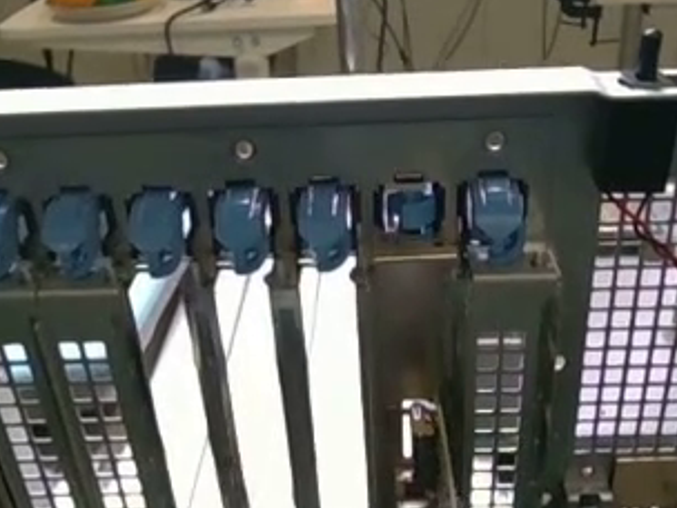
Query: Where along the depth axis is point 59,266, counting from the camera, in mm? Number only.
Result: 214
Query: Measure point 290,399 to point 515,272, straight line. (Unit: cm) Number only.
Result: 6.6
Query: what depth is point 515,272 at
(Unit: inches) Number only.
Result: 8.0
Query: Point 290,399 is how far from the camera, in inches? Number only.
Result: 8.8
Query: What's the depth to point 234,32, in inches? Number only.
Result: 61.1
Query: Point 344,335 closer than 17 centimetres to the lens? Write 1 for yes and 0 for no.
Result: 0
